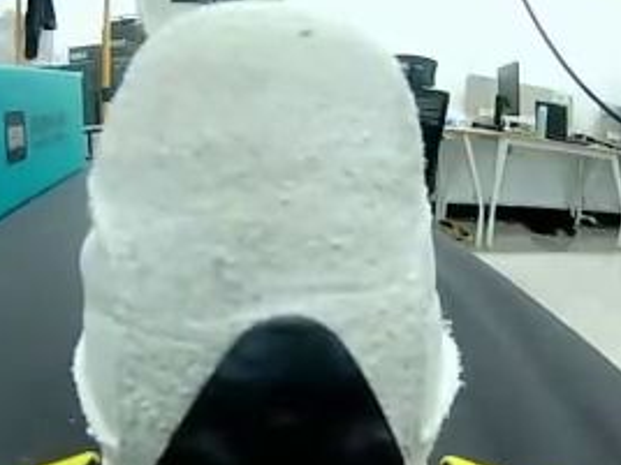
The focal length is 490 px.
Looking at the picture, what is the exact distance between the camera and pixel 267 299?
0.062 meters

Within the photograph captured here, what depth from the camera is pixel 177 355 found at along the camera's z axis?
0.206 ft

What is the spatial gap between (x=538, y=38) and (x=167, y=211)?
4.043m

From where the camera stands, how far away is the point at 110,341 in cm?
6.5

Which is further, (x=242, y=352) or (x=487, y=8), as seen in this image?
(x=487, y=8)

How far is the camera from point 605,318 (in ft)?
6.775

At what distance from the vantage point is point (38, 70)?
505 mm

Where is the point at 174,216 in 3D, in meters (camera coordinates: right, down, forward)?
(-0.018, -0.002, 0.062)

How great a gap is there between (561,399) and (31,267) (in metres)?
0.315

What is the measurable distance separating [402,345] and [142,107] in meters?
0.049

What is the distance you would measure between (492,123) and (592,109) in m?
1.145

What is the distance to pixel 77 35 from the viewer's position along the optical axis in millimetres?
2838

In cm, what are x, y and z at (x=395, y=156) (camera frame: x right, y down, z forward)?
(1.2, -1.1, 6.6)

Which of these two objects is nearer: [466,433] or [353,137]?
[353,137]

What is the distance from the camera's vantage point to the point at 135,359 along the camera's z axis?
0.209 feet

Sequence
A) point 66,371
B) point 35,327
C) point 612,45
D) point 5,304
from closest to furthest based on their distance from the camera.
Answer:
point 66,371
point 35,327
point 5,304
point 612,45

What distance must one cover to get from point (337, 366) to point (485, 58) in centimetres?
374.6

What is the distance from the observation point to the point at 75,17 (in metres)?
2.806

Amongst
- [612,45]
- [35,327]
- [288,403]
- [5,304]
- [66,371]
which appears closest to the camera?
[288,403]

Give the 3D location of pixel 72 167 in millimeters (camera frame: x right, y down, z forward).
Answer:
(-349, -105, 663)

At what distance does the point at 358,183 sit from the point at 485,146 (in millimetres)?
3520

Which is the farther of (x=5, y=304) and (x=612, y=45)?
(x=612, y=45)

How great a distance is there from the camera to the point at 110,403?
6.6 cm
